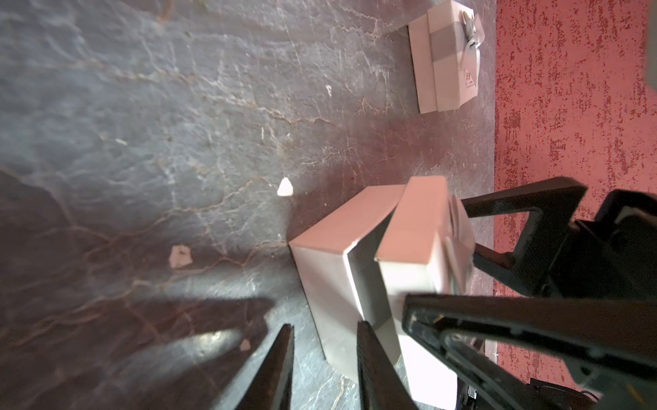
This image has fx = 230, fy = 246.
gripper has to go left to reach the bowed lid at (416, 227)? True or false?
false

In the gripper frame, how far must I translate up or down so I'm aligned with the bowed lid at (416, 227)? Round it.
Move 4cm up.

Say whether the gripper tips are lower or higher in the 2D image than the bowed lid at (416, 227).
In the 2D image, the gripper tips appear lower than the bowed lid at (416, 227).

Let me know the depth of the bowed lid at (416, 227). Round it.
About 9cm.

